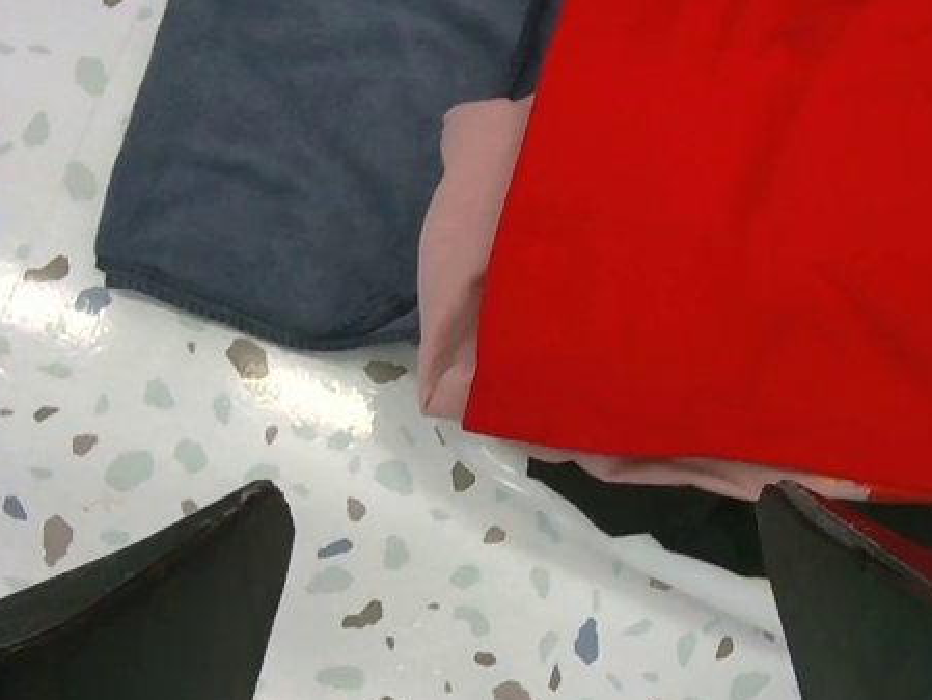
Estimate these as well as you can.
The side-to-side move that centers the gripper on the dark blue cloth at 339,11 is 9 cm to the left.
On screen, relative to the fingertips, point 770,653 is lower.
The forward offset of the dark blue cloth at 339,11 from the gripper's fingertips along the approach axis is 31 cm.
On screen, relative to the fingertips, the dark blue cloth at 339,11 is higher.
